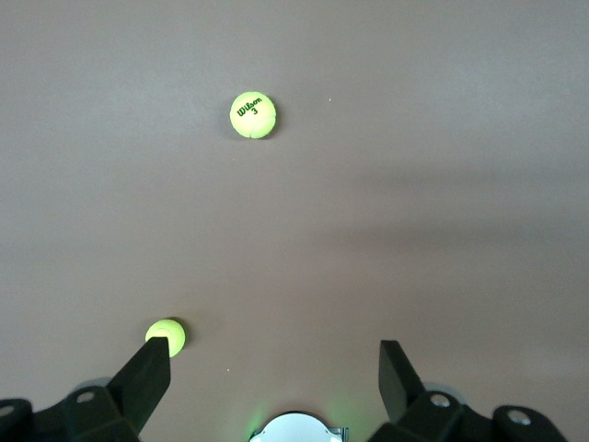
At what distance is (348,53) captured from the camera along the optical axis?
55.1cm

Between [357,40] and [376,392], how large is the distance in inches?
25.15

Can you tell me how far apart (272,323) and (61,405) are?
575 millimetres

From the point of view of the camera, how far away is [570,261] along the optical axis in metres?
0.636

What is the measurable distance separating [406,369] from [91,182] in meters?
0.626

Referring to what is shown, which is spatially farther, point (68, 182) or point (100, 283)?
point (100, 283)

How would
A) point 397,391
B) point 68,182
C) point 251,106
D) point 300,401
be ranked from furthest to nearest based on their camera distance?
1. point 300,401
2. point 68,182
3. point 251,106
4. point 397,391

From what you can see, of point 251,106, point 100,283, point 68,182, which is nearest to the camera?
point 251,106

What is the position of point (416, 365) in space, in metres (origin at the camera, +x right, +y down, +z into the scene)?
(0.230, 0.271, 0.687)

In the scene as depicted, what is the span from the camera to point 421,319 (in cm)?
66.3

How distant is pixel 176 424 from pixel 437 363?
53.8 centimetres

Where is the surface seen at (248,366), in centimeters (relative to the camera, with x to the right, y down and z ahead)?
(-9.4, 27.5, 68.8)

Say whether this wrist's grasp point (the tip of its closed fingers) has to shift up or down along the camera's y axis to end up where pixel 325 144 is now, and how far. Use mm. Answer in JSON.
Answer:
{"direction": "up", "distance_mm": 195}

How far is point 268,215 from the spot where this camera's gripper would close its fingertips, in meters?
0.459

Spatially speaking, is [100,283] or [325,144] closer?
[325,144]

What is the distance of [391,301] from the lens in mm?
654

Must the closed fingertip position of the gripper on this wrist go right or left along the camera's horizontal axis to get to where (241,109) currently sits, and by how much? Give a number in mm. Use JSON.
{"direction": "left", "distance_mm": 71}

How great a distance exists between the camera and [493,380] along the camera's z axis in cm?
69.6

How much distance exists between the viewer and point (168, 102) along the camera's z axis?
22.43 inches

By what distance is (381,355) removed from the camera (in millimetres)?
152

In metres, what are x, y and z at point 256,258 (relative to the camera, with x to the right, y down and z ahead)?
(-0.073, 0.059, 0.634)

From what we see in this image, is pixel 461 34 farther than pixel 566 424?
No

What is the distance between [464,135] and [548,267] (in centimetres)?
29.1

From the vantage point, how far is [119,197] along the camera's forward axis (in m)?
0.607

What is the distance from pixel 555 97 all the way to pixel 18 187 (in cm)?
90.0

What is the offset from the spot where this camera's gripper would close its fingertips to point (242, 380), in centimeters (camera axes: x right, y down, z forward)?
(-9.7, 24.3, 53.2)

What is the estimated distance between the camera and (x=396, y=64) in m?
0.555
